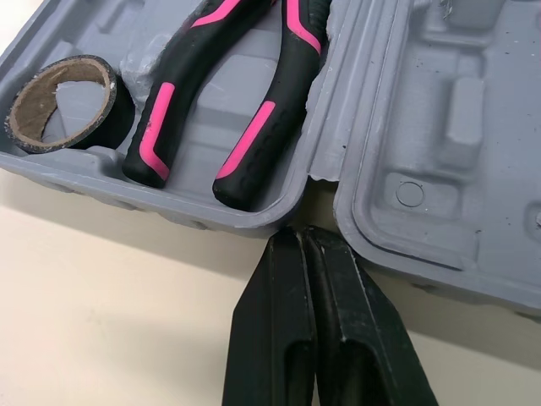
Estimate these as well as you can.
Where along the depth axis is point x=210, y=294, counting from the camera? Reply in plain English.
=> Point x=210, y=294 sits about 3.9 inches away.
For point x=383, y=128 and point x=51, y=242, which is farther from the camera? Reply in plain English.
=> point x=51, y=242
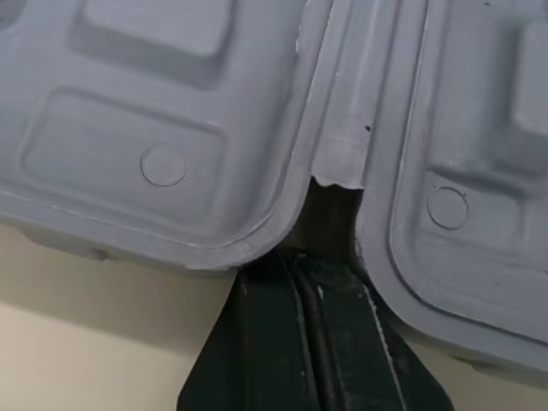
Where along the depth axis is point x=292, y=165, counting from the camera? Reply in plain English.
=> Point x=292, y=165 sits about 3.4 inches away.
